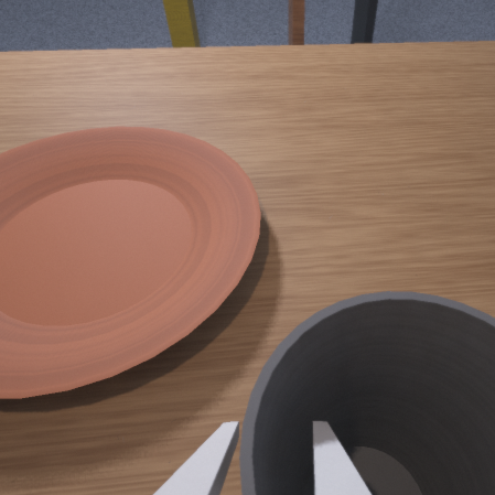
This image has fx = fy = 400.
fingertip offset to the plate at (x=90, y=256) - left: 13.9cm, up: 5.1cm, forward: 15.3cm
the cup at (x=428, y=422) offset from gripper (L/R) - right: 6.0cm
nearest to gripper (point (x=191, y=206) | point (x=72, y=300)) - point (x=72, y=300)
forward gripper travel left to the cup at (x=428, y=422) - 4.0cm
camera-to-point (x=278, y=165) distance - 35.4cm
